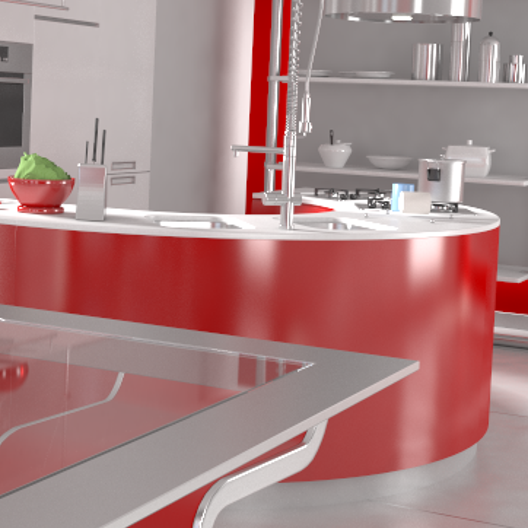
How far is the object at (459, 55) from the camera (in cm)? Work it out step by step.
Endpoints: (462, 21), (457, 82)
Real span ≈ 33.6 cm
Span in the image = sqrt((462 - 457)^2 + (82 - 21)^2) = 61 px
Focal length ≈ 1290 px
Depth = focal length * real span / span in the image = 1290 * 33.6 / 61 = 710.6 cm
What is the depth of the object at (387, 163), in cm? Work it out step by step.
Endpoints: (367, 158), (415, 161)
Real span ≈ 27.6 cm
Span in the image = sqrt((415 - 367)^2 + (161 - 158)^2) = 48 px
Depth = focal length * real span / span in the image = 1290 * 27.6 / 48 = 741.8 cm
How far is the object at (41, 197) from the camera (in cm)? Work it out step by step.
Endpoints: (8, 182), (74, 184)
Real span ≈ 22.7 cm
Span in the image = sqrt((74 - 8)^2 + (184 - 182)^2) = 66 px
Depth = focal length * real span / span in the image = 1290 * 22.7 / 66 = 443.7 cm
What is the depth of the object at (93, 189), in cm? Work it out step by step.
Endpoints: (91, 163), (89, 220)
Real span ≈ 18.5 cm
Span in the image = sqrt((91 - 89)^2 + (220 - 163)^2) = 57 px
Depth = focal length * real span / span in the image = 1290 * 18.5 / 57 = 418.7 cm
